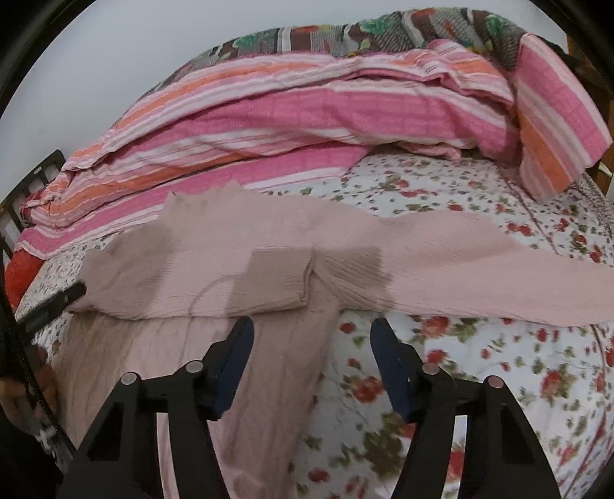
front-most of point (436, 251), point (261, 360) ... point (261, 360)
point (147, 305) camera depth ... 18.8 cm
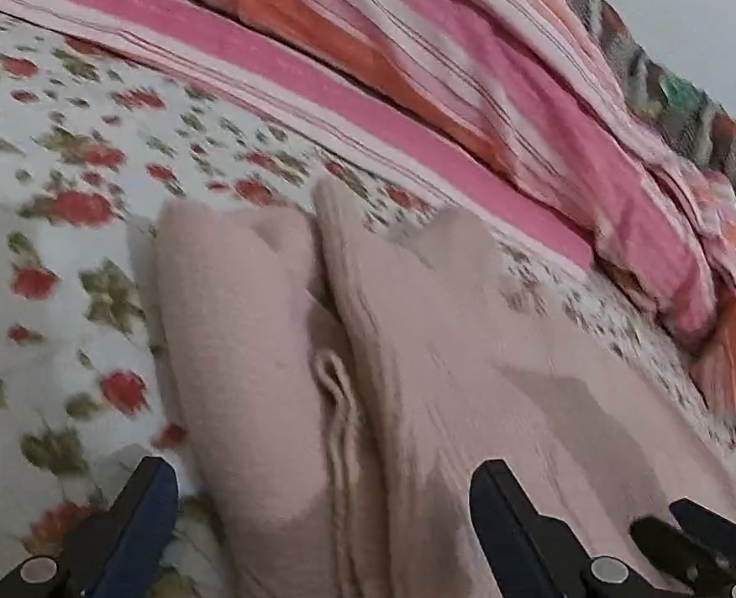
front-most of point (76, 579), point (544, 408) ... point (76, 579)
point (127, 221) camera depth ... 16.3 cm
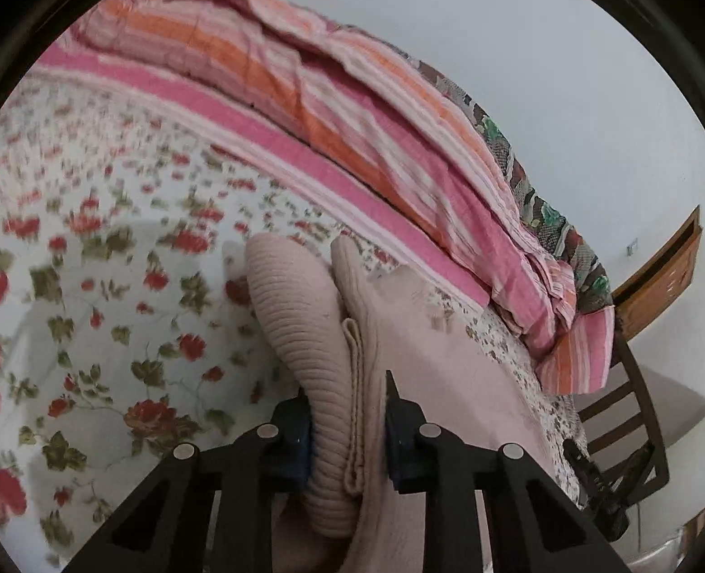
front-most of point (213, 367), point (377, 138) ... point (213, 367)
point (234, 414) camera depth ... 10.9 cm
